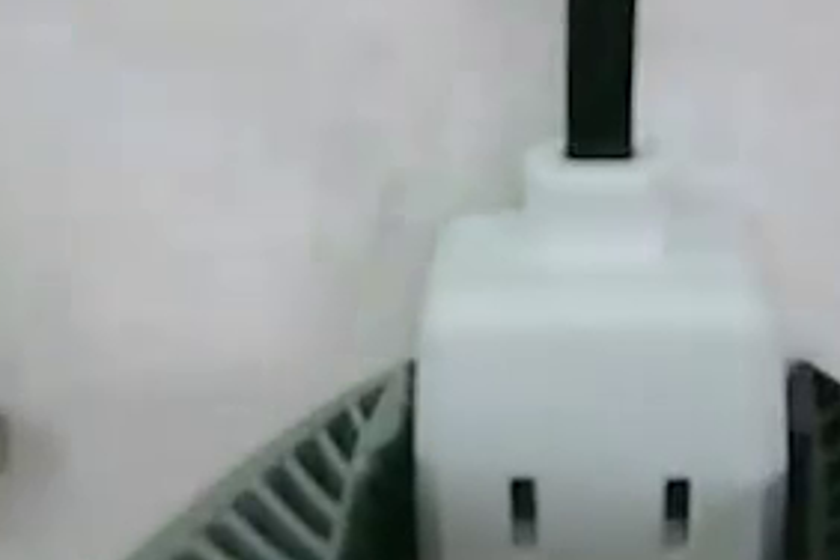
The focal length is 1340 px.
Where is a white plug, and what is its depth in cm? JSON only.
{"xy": [597, 358], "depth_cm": 10.0}
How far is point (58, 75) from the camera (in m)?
0.118
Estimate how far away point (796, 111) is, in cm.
11.5
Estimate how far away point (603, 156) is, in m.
0.104
